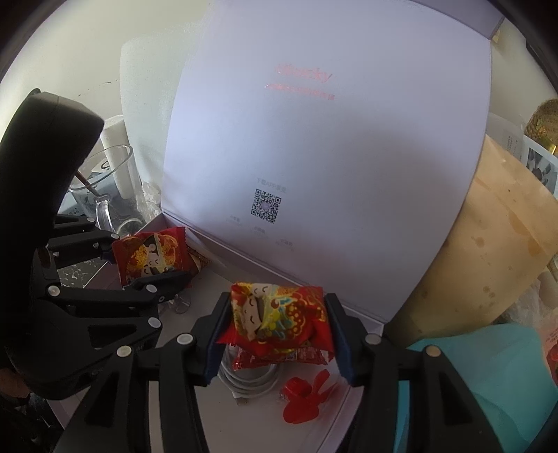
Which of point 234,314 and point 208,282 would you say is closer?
point 234,314

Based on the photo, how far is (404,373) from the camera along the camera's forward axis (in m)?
0.060

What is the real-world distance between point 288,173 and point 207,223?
82 mm

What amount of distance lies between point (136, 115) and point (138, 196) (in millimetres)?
102

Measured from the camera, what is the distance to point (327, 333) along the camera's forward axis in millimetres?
88

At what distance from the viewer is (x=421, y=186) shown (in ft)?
0.310

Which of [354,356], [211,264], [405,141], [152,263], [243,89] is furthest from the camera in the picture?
[211,264]

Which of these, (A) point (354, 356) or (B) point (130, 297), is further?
(B) point (130, 297)

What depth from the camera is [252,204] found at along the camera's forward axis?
142mm

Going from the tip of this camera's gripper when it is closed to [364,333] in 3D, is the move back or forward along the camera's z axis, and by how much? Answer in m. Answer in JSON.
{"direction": "back", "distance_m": 0.050}

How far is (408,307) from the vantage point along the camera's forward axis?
0.134 meters

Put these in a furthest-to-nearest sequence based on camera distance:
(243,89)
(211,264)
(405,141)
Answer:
(211,264) → (243,89) → (405,141)

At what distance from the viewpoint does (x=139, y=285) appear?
108 millimetres

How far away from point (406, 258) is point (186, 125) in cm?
18.4

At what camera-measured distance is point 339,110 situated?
98 millimetres

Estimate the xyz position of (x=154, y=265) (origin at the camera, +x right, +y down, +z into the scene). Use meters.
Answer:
(-0.088, 0.017, 0.135)

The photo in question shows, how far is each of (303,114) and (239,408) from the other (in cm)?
21.3

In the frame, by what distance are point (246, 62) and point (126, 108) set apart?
0.202 meters

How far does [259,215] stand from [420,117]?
0.118 meters

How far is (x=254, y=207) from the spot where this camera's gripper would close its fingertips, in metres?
0.063

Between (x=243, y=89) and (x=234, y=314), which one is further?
(x=243, y=89)

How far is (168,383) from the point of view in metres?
0.049

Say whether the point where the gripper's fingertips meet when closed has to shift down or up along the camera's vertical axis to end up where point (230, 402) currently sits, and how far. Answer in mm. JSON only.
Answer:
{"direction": "down", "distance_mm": 94}

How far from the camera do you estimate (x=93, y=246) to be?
111 mm

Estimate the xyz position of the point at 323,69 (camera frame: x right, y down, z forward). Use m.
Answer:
(0.026, -0.099, 0.091)

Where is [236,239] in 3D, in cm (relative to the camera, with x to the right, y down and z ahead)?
(-3.0, -0.1, 16.0)

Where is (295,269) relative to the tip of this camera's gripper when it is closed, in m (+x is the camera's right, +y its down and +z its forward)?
(0.011, -0.017, 0.018)
